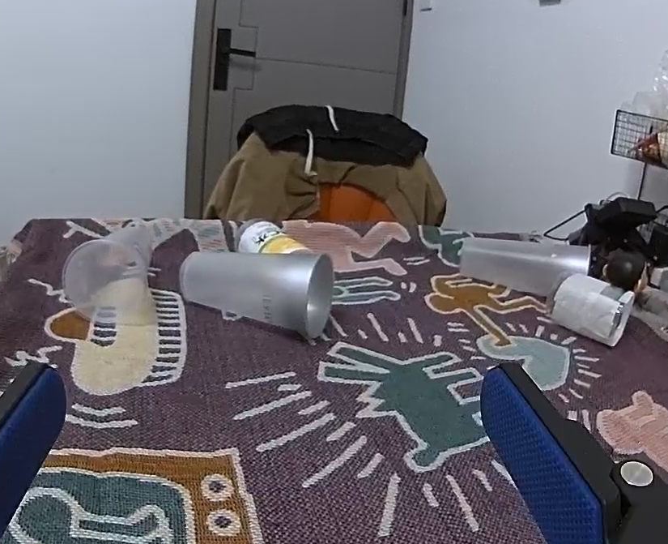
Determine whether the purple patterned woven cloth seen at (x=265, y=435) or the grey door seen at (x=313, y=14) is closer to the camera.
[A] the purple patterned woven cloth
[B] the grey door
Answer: A
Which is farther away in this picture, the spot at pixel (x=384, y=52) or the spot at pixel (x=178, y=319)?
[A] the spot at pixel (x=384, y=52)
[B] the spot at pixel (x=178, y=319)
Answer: A
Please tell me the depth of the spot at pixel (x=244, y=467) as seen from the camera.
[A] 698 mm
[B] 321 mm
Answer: B
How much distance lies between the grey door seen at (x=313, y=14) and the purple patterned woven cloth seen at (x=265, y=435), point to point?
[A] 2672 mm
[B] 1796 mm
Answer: B
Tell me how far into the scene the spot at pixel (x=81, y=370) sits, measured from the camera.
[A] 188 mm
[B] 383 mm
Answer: B
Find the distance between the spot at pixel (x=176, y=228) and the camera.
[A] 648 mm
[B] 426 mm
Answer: A
